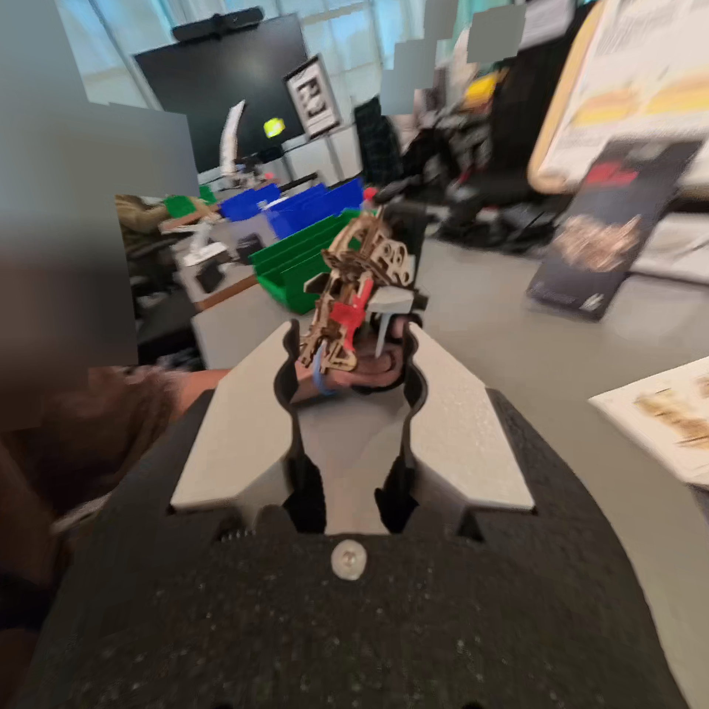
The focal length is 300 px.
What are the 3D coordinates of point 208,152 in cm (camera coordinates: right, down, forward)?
(-155.4, -214.5, 315.6)

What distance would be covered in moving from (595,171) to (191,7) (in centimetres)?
537.7

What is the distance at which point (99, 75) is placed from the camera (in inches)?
137.60

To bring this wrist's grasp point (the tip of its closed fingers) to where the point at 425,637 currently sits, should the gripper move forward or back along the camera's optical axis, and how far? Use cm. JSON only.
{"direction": "back", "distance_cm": 11.1}

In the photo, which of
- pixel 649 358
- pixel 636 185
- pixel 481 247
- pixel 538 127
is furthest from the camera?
pixel 538 127

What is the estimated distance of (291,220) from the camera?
89.8 cm

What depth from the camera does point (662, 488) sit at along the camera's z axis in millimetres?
229

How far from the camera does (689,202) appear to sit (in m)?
0.520

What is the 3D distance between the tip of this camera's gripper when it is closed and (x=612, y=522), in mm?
250

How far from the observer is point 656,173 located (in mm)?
333

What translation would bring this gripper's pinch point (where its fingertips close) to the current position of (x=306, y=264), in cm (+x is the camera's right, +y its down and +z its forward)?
(-9.0, -15.6, 41.5)

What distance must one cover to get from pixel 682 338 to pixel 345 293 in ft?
1.251

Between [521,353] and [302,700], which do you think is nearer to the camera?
[302,700]

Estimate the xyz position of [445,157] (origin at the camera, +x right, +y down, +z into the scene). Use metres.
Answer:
(0.820, -1.771, 2.680)

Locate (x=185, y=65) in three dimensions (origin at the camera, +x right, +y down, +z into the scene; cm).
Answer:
(-159.3, -272.5, 280.6)

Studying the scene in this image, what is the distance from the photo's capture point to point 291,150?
4609 millimetres

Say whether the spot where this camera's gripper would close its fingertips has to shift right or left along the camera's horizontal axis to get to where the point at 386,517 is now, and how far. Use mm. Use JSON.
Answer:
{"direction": "right", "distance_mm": 30}

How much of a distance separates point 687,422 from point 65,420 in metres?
0.584

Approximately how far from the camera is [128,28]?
3449 mm

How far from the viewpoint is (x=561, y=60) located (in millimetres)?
1338

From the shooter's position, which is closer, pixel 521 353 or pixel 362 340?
pixel 362 340

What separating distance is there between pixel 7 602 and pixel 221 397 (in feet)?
1.083

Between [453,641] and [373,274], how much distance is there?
187 millimetres

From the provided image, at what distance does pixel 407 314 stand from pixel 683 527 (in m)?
0.249

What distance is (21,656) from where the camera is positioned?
231mm

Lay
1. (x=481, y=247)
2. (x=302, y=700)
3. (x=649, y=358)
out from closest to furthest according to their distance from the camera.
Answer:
(x=302, y=700), (x=649, y=358), (x=481, y=247)

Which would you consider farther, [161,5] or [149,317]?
[161,5]
